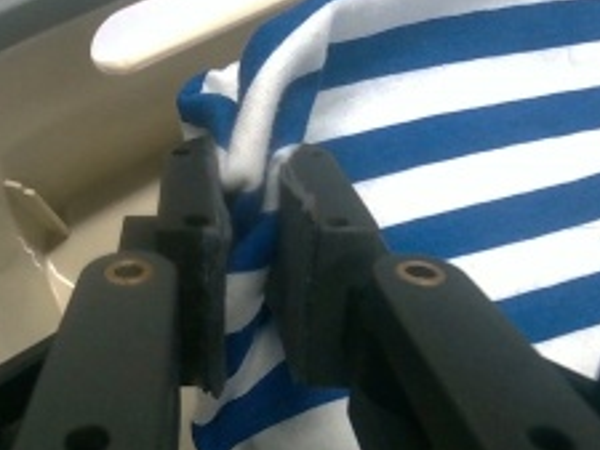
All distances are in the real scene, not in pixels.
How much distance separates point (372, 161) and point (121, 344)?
92 mm

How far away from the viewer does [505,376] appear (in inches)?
2.59

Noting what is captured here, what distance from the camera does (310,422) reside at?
0.104 meters

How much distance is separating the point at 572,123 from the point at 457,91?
0.032m

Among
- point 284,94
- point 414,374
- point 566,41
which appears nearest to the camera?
point 414,374

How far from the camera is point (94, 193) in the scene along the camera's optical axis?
0.193 m

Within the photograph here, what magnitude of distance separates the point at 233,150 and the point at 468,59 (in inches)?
2.89

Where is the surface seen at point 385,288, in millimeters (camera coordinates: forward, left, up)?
(79, -11, -9)

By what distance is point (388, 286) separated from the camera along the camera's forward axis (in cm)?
8.0

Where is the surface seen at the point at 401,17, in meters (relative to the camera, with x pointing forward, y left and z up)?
(0.145, -0.023, 0.050)

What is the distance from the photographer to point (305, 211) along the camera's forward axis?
92 millimetres

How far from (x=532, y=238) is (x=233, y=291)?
0.264 ft

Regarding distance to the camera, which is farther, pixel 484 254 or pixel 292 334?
pixel 484 254

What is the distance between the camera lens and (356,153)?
0.465 feet

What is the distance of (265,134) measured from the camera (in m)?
0.113

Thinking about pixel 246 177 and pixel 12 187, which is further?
pixel 12 187

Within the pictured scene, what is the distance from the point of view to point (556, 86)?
0.162m

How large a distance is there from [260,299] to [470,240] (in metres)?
0.060

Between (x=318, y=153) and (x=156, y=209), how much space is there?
0.101m

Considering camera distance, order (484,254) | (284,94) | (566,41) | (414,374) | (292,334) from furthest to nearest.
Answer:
(566,41)
(484,254)
(284,94)
(292,334)
(414,374)

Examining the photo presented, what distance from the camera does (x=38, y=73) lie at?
14.3 centimetres

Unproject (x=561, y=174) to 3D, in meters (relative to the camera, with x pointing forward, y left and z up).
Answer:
(0.155, -0.063, 0.012)
